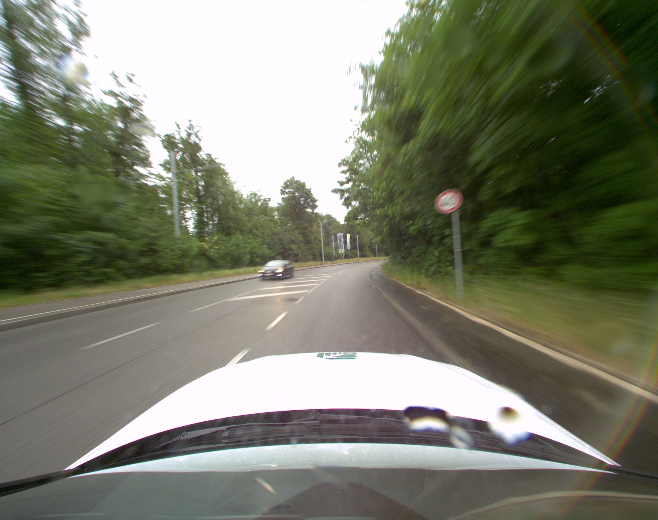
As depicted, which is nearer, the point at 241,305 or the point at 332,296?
the point at 241,305

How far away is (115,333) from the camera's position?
16.6 feet

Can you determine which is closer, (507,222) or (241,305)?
(507,222)

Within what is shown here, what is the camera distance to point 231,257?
3016 centimetres

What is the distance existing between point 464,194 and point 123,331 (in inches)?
440

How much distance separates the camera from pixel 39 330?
540 cm

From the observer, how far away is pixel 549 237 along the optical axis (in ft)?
19.2

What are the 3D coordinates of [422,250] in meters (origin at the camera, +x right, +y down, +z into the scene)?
(4.39, -0.41, 12.17)

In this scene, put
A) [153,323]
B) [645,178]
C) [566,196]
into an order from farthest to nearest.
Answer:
[153,323] → [566,196] → [645,178]

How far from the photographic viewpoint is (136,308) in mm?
7795

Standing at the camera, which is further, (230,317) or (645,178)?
(230,317)

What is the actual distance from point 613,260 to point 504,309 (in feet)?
7.02

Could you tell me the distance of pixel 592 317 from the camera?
3.23 m

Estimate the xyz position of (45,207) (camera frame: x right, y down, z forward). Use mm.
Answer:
(-12745, -2217, 10900)

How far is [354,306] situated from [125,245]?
13685 millimetres

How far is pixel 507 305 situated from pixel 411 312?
87.9 inches

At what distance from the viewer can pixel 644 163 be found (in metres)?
3.43

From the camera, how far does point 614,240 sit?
427cm

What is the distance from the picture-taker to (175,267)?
60.9ft

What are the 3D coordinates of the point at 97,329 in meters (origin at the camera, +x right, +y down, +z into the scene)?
(-5.22, 1.55, 5.43)

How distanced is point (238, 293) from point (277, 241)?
99.4 ft

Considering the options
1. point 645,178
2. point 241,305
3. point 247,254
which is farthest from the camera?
point 247,254

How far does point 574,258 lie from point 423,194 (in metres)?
4.46
